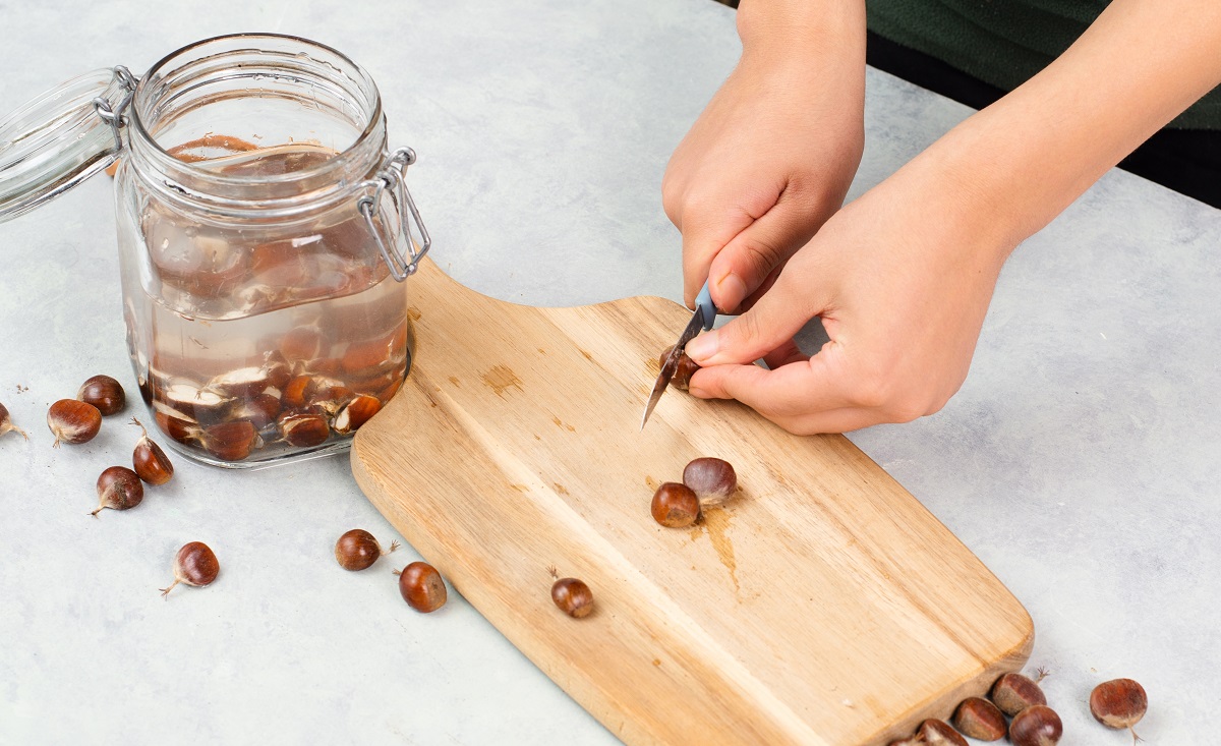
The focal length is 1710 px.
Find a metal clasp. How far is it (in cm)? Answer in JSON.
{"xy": [404, 214], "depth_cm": 72.2}
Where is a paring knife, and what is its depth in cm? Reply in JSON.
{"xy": [677, 350], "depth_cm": 78.6}
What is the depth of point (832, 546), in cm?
73.7
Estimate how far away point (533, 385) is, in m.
0.79
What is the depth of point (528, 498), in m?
0.74
